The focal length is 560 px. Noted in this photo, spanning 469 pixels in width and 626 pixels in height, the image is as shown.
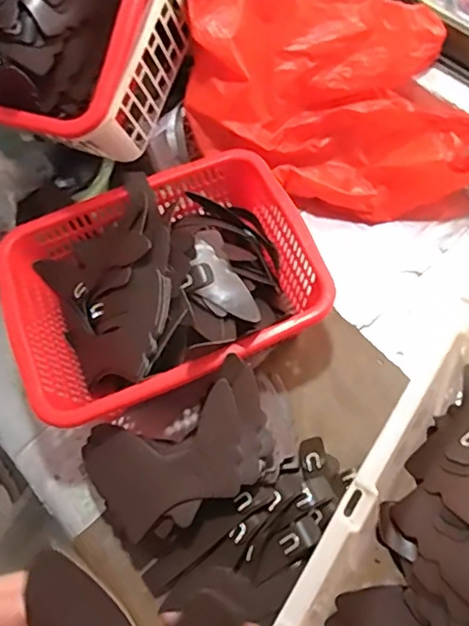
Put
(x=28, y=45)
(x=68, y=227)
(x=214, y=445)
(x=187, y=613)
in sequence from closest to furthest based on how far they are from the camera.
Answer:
(x=187, y=613) → (x=214, y=445) → (x=28, y=45) → (x=68, y=227)

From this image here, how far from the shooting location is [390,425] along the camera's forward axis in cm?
38.9

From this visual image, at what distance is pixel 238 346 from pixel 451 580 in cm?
34.0

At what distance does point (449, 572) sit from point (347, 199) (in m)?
0.569

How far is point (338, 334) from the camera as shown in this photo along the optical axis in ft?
2.568

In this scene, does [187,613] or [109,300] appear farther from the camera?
[109,300]

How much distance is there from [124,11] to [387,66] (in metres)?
0.397

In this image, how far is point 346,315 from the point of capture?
806mm

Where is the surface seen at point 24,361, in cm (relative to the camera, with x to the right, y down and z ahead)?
(-24.7, 5.8, 69.9)

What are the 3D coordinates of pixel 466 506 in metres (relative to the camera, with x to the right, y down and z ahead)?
(0.195, 0.163, 0.451)

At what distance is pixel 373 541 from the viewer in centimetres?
51.6

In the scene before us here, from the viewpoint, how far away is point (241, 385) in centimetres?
66.4

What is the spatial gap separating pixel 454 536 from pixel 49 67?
718mm

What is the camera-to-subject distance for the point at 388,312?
2.629 feet

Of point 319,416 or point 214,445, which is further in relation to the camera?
point 319,416

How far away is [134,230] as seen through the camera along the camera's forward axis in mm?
768

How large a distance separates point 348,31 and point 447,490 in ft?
2.173

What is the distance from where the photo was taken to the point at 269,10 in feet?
2.607

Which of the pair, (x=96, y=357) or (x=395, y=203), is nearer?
(x=96, y=357)

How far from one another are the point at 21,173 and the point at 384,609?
0.778 metres

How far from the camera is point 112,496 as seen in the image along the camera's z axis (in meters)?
0.679

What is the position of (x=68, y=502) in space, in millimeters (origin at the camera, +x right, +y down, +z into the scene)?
(-208, 241, 738)

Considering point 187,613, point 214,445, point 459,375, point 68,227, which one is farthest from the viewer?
point 68,227
